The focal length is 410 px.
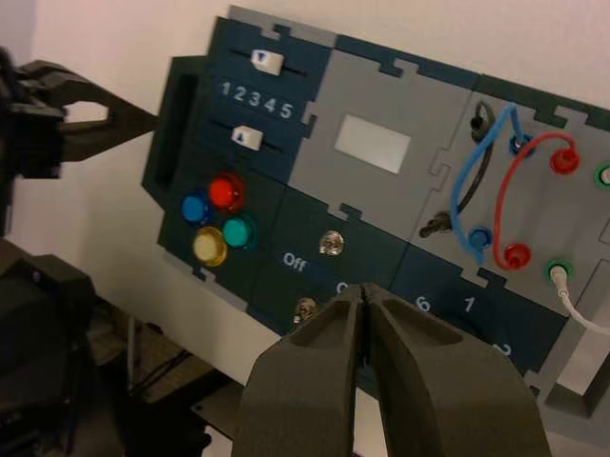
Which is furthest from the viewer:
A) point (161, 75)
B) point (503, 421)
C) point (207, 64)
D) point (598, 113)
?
point (161, 75)

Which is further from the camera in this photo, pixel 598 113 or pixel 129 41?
pixel 129 41

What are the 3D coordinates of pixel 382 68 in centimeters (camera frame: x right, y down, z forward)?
(5.0, -10.3, 25.7)

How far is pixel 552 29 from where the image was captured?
0.908ft

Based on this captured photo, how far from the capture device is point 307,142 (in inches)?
11.37

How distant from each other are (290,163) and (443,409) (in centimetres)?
24.5

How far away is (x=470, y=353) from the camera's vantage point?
0.266ft

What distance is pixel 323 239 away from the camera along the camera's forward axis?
0.938 ft

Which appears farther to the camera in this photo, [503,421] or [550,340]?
[550,340]

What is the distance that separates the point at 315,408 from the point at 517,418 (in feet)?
0.12

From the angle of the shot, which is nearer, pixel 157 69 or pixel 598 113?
pixel 598 113

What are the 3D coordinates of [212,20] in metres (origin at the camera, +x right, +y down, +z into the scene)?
(-0.096, -0.218, 0.430)

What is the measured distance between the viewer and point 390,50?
254mm

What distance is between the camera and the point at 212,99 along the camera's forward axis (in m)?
0.33

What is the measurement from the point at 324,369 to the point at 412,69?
0.22m

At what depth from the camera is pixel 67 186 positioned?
0.57 m

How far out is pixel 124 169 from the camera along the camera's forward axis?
0.51 m

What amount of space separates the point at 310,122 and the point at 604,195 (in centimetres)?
18.5

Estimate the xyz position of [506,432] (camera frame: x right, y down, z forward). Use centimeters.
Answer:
(3.5, 3.5, 6.7)

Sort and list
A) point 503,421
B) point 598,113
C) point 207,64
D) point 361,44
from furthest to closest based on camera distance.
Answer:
point 207,64 > point 361,44 > point 598,113 > point 503,421

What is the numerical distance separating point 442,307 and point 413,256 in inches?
1.43

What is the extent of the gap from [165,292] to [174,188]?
0.591ft

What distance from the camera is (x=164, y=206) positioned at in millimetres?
368
